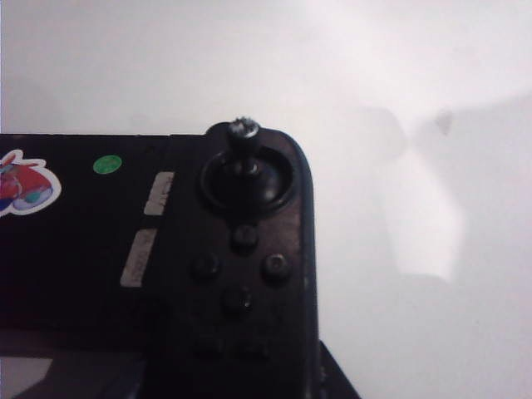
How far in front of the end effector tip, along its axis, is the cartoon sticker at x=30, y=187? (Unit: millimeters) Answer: 51 millimeters along the approach axis.
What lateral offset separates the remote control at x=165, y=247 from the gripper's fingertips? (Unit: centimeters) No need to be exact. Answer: It's 2 centimeters left.
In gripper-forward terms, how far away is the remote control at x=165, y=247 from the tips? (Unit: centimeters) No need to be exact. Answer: 2 centimeters in the pointing direction.
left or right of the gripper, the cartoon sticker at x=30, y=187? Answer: left
